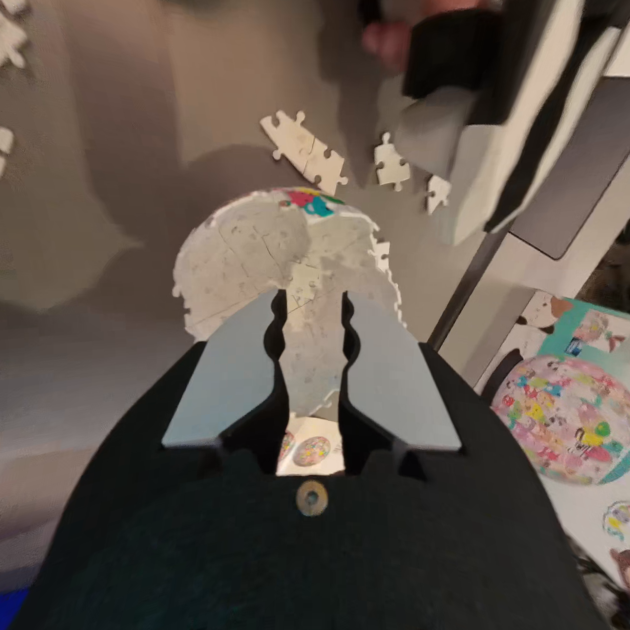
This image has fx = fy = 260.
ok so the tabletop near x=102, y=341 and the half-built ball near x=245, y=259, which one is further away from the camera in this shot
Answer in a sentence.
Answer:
Depth comparison of the tabletop near x=102, y=341 and the half-built ball near x=245, y=259: the farther is the tabletop.
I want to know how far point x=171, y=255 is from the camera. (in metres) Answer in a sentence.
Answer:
Point x=171, y=255 sits 0.191 m from the camera.
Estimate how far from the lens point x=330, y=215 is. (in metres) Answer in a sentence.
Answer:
Point x=330, y=215 sits 0.108 m from the camera.
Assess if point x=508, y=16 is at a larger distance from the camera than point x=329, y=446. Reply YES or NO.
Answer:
NO
